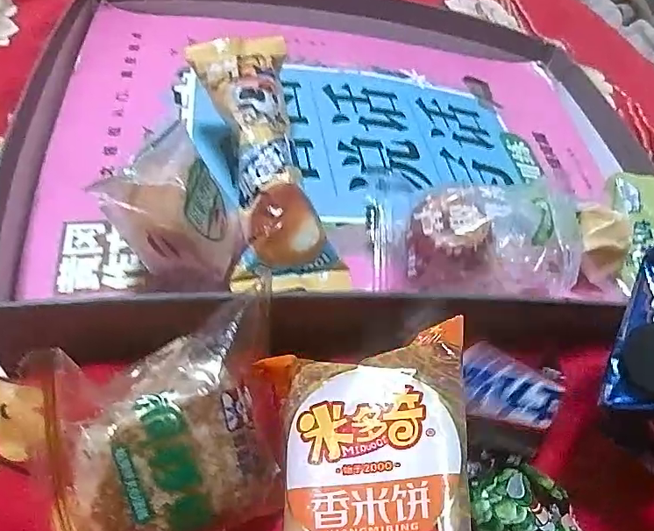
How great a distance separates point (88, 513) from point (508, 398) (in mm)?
123

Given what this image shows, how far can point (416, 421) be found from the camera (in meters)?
0.100

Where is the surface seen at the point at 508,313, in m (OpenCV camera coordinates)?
(0.058, 0.014, 0.166)

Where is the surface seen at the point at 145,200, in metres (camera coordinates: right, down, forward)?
(-0.049, -0.020, 0.141)

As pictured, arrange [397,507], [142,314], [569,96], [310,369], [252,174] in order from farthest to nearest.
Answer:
[569,96] > [252,174] > [142,314] > [310,369] > [397,507]

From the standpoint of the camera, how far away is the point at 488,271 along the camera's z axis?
177 mm

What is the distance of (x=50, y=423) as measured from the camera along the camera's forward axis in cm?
10.7

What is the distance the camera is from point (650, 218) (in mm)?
229

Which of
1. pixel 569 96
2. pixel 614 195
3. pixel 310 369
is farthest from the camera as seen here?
pixel 569 96

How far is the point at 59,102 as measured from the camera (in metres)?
0.210

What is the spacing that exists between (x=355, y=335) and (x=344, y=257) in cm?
4.4

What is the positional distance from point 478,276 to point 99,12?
242mm

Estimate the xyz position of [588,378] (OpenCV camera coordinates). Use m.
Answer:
(0.100, 0.040, 0.187)

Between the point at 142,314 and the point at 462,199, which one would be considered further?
the point at 462,199

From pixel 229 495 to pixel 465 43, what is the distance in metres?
0.316

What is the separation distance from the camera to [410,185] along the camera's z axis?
0.230m

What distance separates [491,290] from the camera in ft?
0.585

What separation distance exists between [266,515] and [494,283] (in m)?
0.106

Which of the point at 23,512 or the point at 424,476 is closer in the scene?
the point at 424,476

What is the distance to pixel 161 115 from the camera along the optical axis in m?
0.225

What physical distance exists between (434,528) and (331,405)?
32 mm

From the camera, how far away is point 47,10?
0.270 meters

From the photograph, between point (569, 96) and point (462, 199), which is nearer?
point (462, 199)
